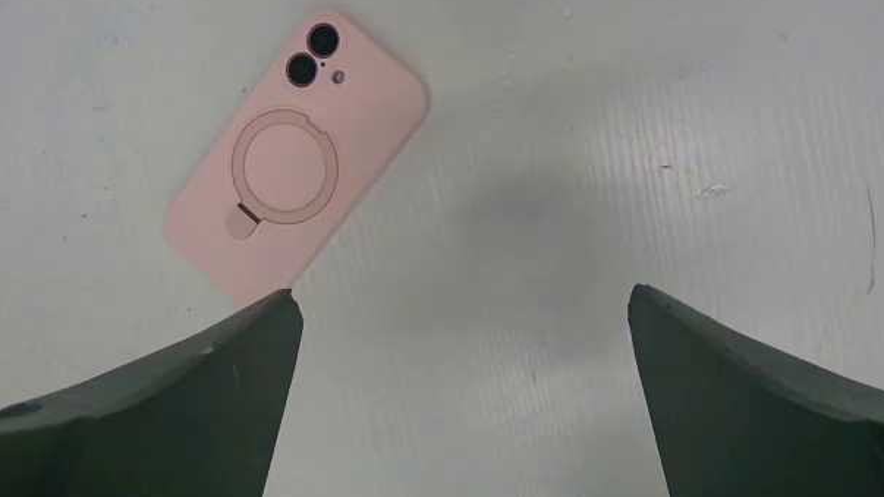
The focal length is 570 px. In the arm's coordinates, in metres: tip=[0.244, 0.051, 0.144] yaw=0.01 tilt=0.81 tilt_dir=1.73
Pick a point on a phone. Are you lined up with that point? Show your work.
Phone: pixel (336, 107)
Where the gripper would land if lowered straight down: (508, 245)
Error right in the image ≈ -0.081 m
Error up in the image ≈ 0.066 m
Image right, in the arm's axes = (cos(yaw), sin(yaw)) = (cos(0.01), sin(0.01)) = (1.000, 0.010)
Image up, in the arm's axes = (-sin(yaw), cos(yaw)) = (-0.010, 1.000)
Move = error right × image right + error up × image up = -0.081 × (1.000, 0.010) + 0.066 × (-0.010, 1.000) = (-0.082, 0.065) m
Target = tip + move = (0.244, 0.051) + (-0.082, 0.065) = (0.162, 0.116) m
Distance to move = √((-0.082)² + 0.065²) = 0.105 m
Lined up (within 0.02 m)? 0.105 ≥ 0.02, so no
